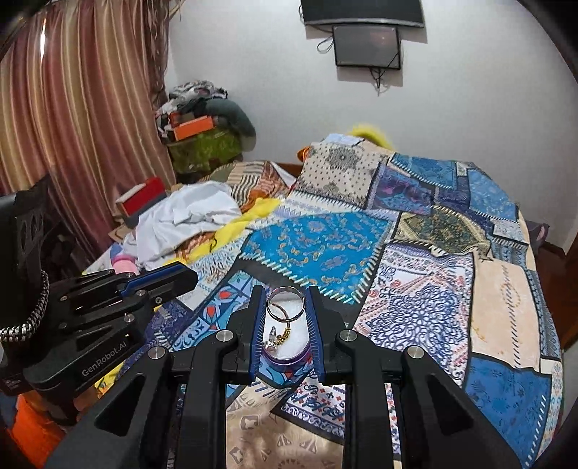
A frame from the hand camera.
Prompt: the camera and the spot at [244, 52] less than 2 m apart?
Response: Yep.

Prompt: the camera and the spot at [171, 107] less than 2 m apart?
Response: Yep.

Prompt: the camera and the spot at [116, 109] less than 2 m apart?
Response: Yep.

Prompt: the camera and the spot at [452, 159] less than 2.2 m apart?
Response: Yep.

